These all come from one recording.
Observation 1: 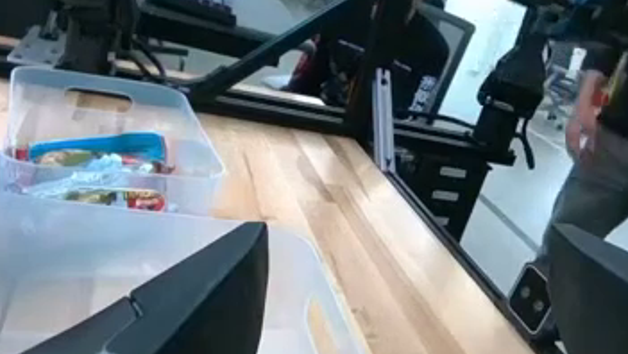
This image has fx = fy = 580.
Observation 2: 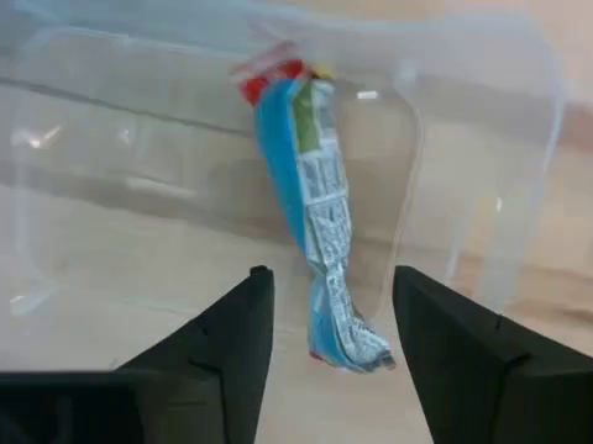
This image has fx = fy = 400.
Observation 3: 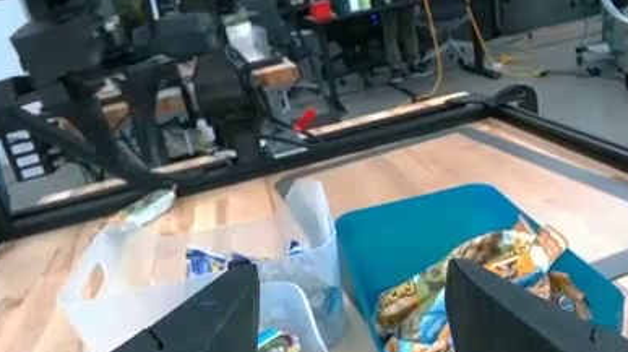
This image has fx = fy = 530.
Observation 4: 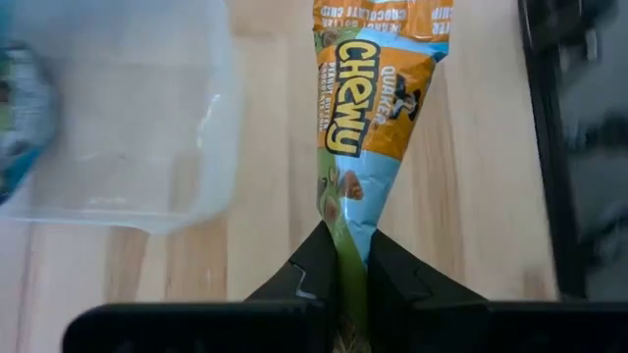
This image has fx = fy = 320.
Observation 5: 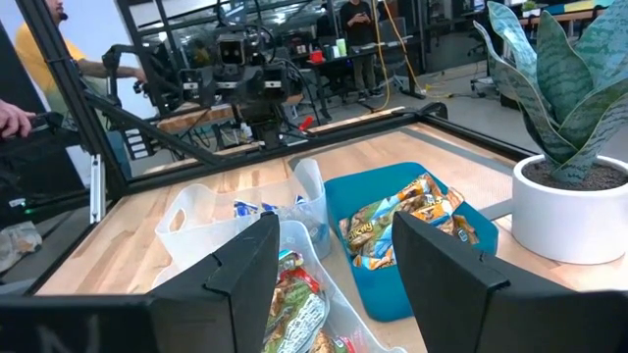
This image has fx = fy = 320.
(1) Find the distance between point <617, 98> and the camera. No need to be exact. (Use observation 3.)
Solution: 310cm
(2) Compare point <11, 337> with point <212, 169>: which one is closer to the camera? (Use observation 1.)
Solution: Point <11, 337>
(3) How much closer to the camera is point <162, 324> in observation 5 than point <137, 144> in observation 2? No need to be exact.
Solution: 15cm
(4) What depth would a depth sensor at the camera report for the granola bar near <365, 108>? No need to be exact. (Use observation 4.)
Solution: 9cm
